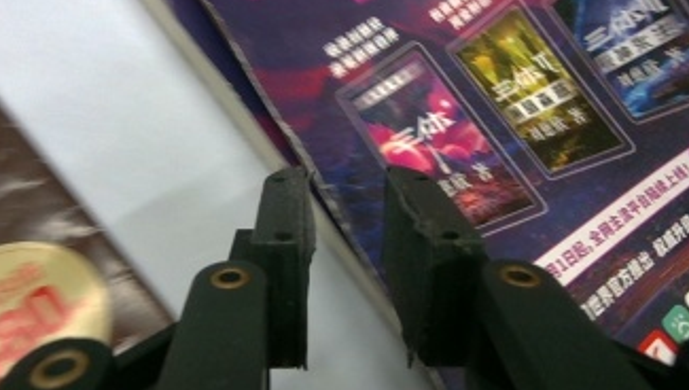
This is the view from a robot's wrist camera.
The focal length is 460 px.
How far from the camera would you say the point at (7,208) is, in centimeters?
Roughly 11.5 cm from the viewpoint.

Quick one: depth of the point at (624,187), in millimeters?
It's 171 mm away.

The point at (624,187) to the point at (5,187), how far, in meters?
About 0.198 m apart.

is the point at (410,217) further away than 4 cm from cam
yes

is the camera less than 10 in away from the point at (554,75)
yes

